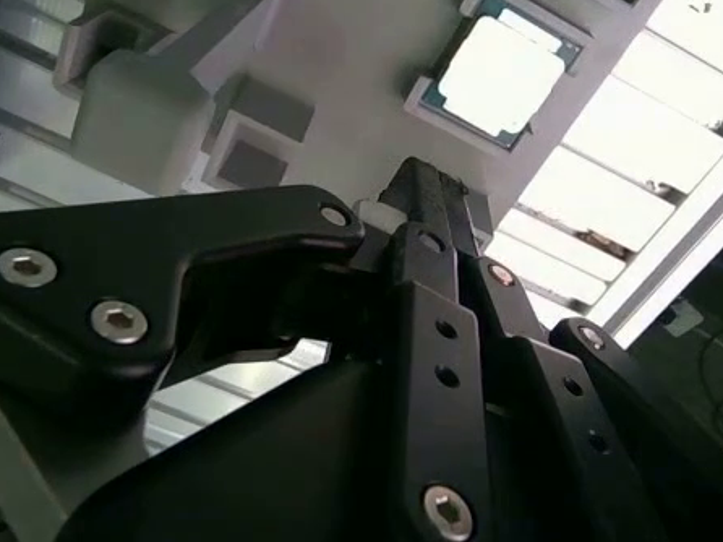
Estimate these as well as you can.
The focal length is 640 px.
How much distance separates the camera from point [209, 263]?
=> The camera is 91 millimetres from point [209, 263].
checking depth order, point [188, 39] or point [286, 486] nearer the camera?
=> Point [286, 486].
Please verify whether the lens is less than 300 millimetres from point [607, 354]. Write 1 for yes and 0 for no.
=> 1
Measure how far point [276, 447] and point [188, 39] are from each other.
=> About 145 millimetres, straight-line.
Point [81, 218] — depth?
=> The camera is 84 millimetres from point [81, 218].
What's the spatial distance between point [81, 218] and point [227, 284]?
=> I'd say 23 millimetres.
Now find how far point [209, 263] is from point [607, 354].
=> I'd say 70 millimetres.
